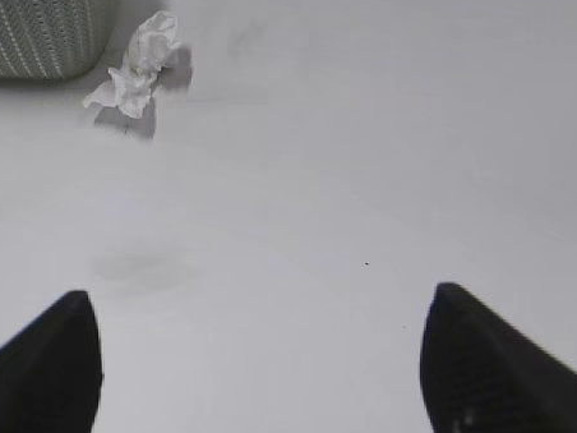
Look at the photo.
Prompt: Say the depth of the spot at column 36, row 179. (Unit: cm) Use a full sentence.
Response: Seen from the camera, the spot at column 36, row 179 lies at a depth of 41cm.

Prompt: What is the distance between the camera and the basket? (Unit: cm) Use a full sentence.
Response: The depth of the basket is 40cm.

